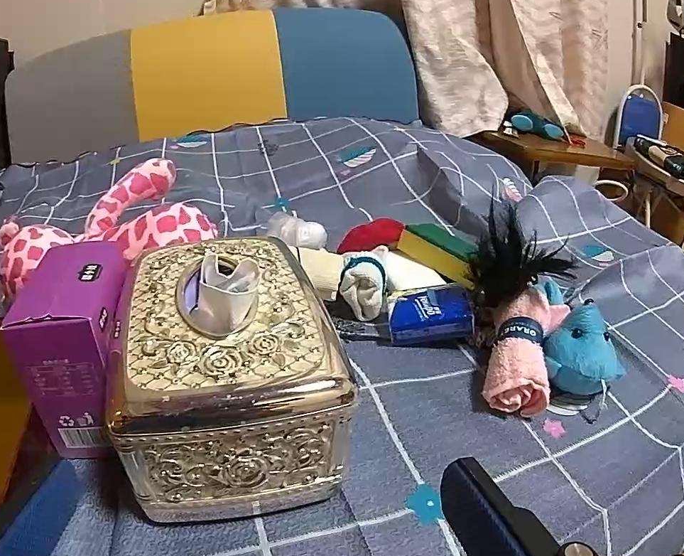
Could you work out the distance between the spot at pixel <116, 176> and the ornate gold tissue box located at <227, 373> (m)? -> Roughly 0.737 metres.
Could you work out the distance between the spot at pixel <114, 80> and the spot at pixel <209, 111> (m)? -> Roughly 0.267 metres.
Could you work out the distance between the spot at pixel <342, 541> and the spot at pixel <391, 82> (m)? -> Roughly 1.140 metres.
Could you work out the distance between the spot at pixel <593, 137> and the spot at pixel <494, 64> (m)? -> Roughly 0.575 metres.
